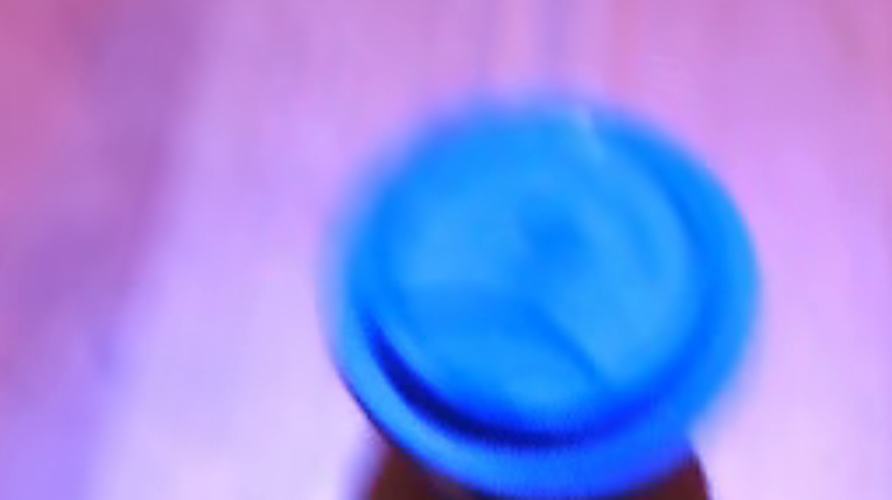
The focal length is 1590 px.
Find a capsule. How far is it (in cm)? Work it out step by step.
Position in the image: (540, 305)
Edges: (360, 196), (716, 397)
Size in pixels = √((716 - 360)² + (397 - 196)²) = 409 px
Real size ≈ 3.4 cm
Distance = focal length × real size / size in pixels = 1590 × 3.4 / 409 = 13.2 cm
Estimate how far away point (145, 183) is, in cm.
18.1
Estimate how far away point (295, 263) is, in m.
0.18
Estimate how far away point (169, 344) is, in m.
0.17
